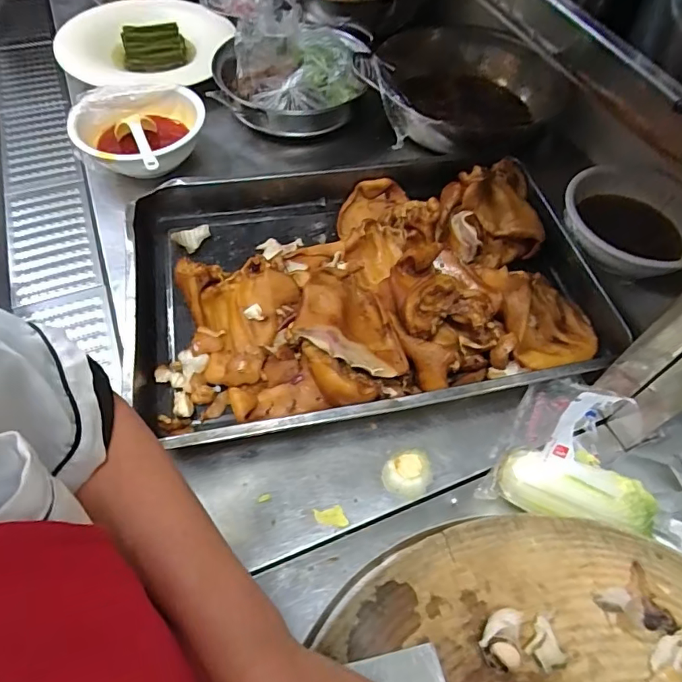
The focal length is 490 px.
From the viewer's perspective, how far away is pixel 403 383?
0.567 m

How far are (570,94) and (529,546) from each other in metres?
0.708

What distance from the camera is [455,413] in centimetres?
58.0

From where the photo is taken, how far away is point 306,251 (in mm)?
692

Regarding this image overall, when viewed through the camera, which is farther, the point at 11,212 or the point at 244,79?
the point at 11,212

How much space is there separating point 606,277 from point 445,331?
0.975 feet

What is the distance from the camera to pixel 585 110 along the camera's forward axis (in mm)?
796

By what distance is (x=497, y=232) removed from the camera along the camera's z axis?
2.277 feet

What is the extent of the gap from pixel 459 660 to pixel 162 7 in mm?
1243

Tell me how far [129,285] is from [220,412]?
24.5 cm

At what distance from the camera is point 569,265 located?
0.672 metres

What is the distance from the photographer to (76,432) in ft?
0.902

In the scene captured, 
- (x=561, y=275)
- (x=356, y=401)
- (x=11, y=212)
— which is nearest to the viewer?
(x=356, y=401)

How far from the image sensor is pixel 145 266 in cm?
70.0

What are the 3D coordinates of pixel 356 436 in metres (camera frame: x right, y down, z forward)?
(0.018, 0.108, 0.556)

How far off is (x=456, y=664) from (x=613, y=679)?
12.1 centimetres

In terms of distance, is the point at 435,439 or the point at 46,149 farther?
the point at 46,149

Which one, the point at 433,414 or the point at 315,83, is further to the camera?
the point at 315,83

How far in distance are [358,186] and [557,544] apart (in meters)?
0.538

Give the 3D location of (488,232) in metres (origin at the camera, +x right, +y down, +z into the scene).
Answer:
(0.208, -0.154, 0.696)

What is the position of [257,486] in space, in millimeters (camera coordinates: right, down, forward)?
(-89, 154, 522)

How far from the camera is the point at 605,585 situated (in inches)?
16.00

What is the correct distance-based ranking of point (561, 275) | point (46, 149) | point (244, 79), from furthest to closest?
point (46, 149), point (244, 79), point (561, 275)
